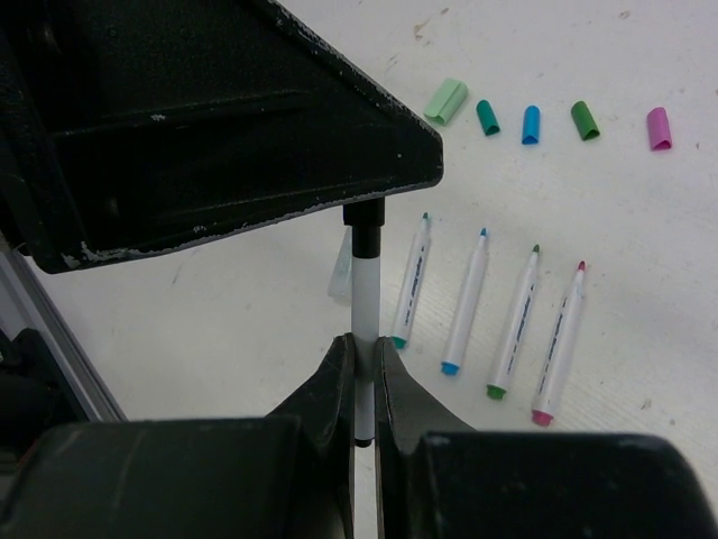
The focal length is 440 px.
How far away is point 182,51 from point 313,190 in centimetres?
3.6

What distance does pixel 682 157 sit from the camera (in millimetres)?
307

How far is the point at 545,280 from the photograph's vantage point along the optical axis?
12.16 inches

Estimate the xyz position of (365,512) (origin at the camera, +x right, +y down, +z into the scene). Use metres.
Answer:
(-0.002, 0.158, 0.294)

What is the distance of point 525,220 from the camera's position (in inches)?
12.99

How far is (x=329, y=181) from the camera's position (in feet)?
0.32

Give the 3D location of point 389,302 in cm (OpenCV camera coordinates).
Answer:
(1.7, 2.0, 34.3)

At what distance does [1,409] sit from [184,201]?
1.319ft

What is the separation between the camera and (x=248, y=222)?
9.3 centimetres

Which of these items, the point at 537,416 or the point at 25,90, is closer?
the point at 25,90

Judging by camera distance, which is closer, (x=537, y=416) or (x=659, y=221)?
(x=537, y=416)

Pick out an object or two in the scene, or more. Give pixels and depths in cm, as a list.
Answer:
- thin white pen barrel (362, 294): 13.4 cm

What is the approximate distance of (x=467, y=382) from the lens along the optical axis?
30.2 centimetres

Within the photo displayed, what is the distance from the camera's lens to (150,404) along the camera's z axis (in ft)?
1.27

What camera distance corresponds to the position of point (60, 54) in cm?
7.5

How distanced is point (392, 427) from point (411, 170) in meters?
0.06

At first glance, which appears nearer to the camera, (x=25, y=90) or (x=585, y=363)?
(x=25, y=90)

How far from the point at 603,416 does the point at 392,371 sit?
0.718ft
